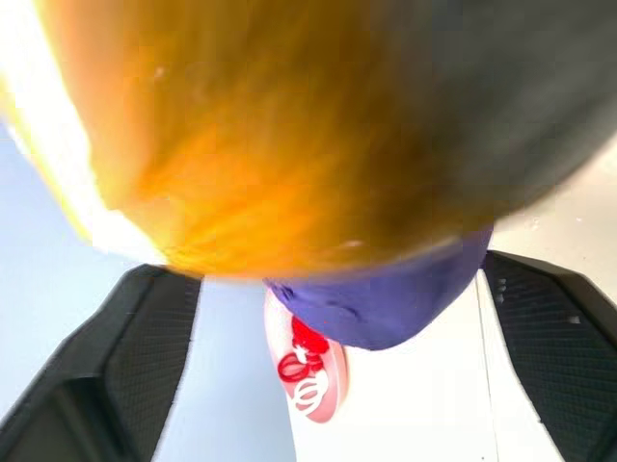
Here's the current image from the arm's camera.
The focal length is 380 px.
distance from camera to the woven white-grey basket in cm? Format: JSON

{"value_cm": null}

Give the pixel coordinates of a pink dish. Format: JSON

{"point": [314, 379]}

